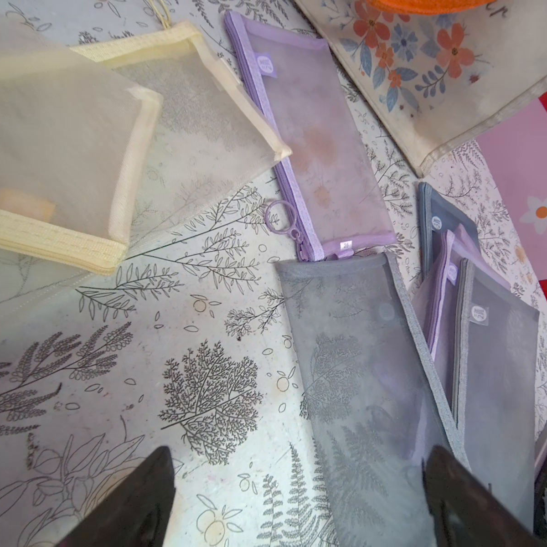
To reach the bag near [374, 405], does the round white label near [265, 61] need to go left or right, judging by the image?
right
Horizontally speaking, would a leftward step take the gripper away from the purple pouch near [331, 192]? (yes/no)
yes
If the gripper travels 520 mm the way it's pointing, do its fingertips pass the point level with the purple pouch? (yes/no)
yes
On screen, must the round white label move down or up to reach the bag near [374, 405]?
down
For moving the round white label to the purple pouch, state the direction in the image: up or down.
down
